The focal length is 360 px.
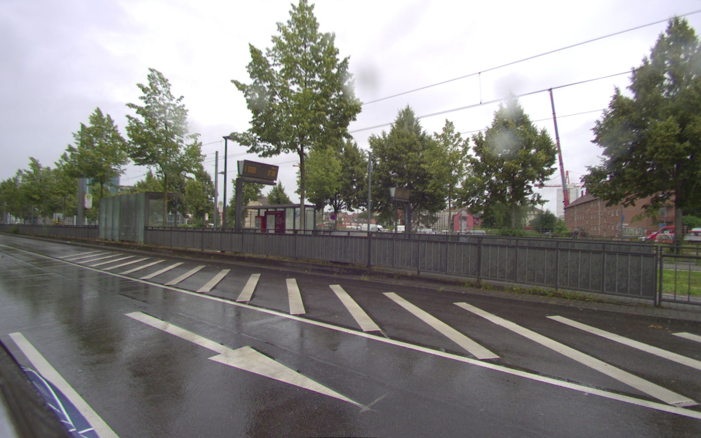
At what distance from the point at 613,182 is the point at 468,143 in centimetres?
1272

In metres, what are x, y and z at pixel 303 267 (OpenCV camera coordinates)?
(-1.23, 1.43, 10.74)

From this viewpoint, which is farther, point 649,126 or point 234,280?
point 649,126

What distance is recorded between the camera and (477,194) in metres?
31.1

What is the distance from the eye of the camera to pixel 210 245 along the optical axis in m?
14.4

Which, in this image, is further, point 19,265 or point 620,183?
point 620,183

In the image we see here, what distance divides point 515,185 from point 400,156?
32.3ft

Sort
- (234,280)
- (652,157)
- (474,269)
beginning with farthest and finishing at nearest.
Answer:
(652,157) → (234,280) → (474,269)

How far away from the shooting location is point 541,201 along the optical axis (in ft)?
95.9

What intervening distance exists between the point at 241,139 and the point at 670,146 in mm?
23524

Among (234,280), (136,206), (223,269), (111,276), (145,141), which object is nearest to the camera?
(111,276)

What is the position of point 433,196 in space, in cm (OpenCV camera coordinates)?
(822, -192, 3380)

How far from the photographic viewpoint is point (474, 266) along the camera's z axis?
7.63 m

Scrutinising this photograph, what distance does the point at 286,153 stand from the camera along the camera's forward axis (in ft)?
42.2

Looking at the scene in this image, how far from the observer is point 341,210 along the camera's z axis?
41.2 m

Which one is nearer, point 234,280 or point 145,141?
point 234,280

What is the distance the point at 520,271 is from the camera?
7.07 m

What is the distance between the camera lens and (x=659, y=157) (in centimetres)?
2129

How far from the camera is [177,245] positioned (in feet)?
53.1

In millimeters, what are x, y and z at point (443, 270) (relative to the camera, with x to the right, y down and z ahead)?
(2176, 1134, 8049)

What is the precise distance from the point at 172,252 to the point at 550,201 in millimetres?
27384

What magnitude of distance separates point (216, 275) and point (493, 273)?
25.7ft

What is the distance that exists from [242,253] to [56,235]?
26.9m
